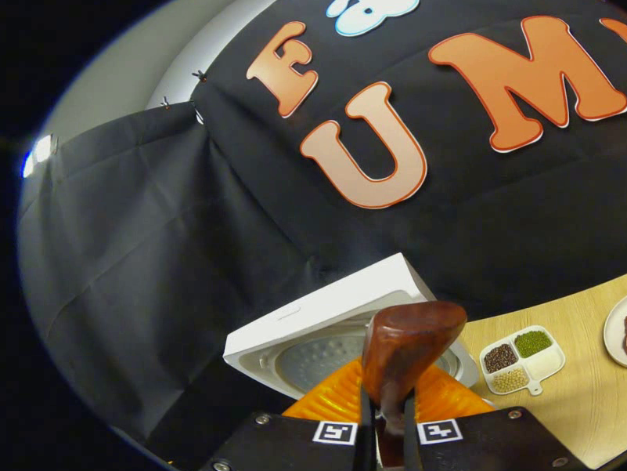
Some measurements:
Please estimate how far point 238,161 lies from the cooker lid seen at 319,315. Tell me briefly.
~86.7 centimeters
in the picture how much farther away the cooker lid seen at 319,315 is than the wooden spoon seen at 409,342
Tell me briefly.
About 10.6 centimeters further away.
Tell me the distance from the camera to point 395,93. Tell me briefly.
It's roughly 44.6 centimeters from the lens.
What's the depth to point 252,301? Tell me briefly.
I'd estimate 73.9 centimeters.
Which of point 412,248 and point 238,161 is at the front, depth-wise? Tell me briefly.
Point 412,248, by the look of it.
Quick one: depth of point 225,284? Tell me briefly.
Estimated at 71.5 centimeters.
